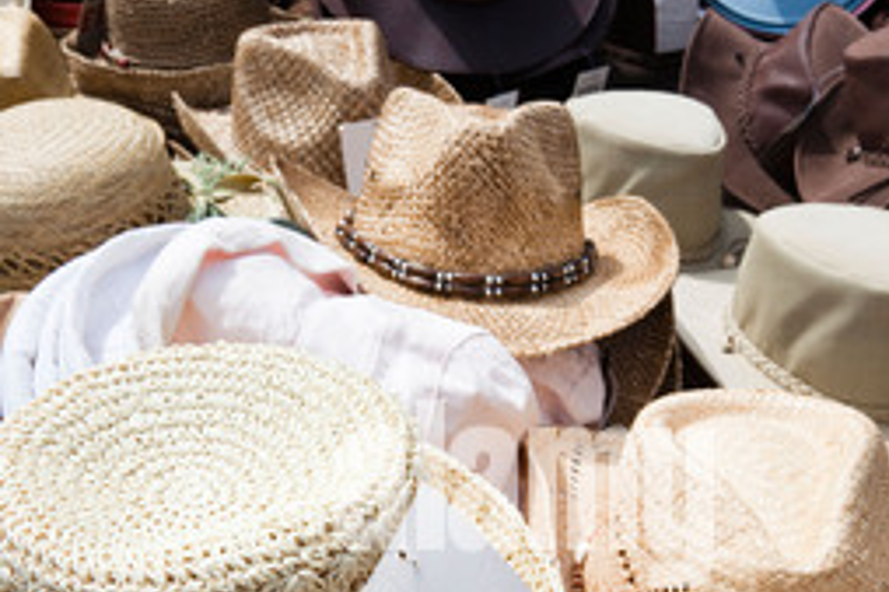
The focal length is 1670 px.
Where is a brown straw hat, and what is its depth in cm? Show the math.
Pixel: (491, 225)
Endpoints: (281, 166), (670, 285)
Size in pixels = √((670 − 281)² + (285 − 166)²) = 407 px
Real size ≈ 31.5 cm
Distance from the camera = focal length × real size ÷ size in pixels = 1670 × 31.5 ÷ 407 = 129.3 cm
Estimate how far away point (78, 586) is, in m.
0.827
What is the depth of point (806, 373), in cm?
145.0
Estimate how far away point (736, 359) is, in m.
1.507
